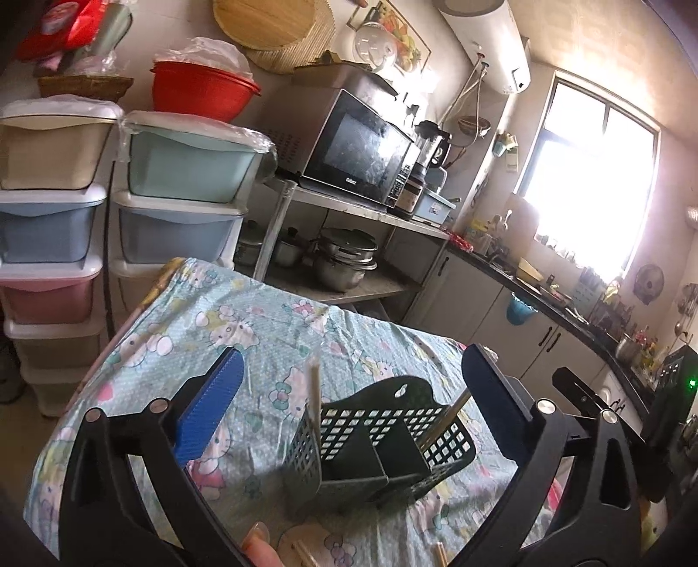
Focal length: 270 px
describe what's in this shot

A wrist or gripper camera view of a home kitchen, with a dark divided holder on a covered table between the gripper jaws, plus storage bins, a microwave on a metal rack and a counter by a bright window.

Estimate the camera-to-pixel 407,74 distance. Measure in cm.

108.9 centimeters

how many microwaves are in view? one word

One

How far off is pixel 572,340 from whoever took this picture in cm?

106.7 centimeters

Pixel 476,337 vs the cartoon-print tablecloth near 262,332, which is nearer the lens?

The cartoon-print tablecloth near 262,332

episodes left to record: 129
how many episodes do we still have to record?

129 episodes

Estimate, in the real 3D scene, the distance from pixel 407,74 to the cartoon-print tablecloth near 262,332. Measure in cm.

140.7 centimeters

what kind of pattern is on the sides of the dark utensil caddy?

a grid of small holes

